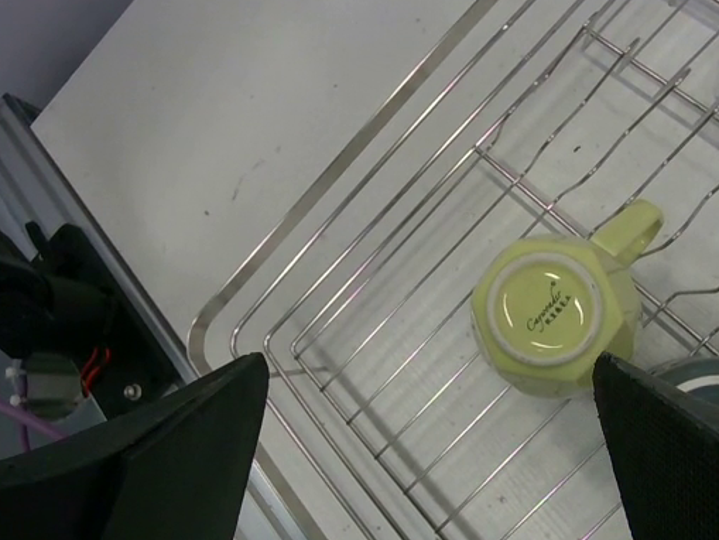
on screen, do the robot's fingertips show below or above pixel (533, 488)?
In the picture, the robot's fingertips are above pixel (533, 488).
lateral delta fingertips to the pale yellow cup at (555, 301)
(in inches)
About 2.1 in to the right, I think.
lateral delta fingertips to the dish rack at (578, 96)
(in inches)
About 4.2 in to the right, I think.
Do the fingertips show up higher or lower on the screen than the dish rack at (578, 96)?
The fingertips are lower in the image.
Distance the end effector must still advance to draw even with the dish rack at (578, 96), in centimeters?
Approximately 27.0 cm.
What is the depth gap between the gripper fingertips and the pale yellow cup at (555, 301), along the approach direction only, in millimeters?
Approx. 61 mm.
